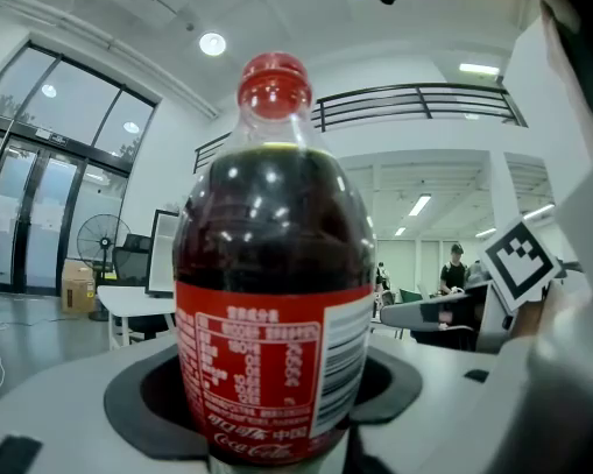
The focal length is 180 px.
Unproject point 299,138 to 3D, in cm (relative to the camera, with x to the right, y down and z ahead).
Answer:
(0.2, -4.3, 7.2)

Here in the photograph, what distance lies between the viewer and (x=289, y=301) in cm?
5.0

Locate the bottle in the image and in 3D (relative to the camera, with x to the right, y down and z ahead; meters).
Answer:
(276, 268), at (-0.006, 0.009, 0.051)

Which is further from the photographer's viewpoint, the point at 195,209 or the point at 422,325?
the point at 422,325

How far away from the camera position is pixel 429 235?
572.5 cm

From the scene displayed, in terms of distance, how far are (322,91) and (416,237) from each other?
216.89 inches

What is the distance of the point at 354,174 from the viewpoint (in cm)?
308.2

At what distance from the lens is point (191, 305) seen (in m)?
0.053

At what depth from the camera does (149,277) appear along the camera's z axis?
2.394 feet

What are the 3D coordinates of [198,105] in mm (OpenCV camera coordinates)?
(-2400, -3509, 3571)

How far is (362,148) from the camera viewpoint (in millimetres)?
2121

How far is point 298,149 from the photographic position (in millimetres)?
67

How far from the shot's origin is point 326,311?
5.3cm

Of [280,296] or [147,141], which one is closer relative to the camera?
[280,296]

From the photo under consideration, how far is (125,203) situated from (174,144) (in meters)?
1.764

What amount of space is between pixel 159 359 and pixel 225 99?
549.1cm

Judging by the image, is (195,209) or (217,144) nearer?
(195,209)

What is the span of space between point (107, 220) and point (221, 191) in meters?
4.025
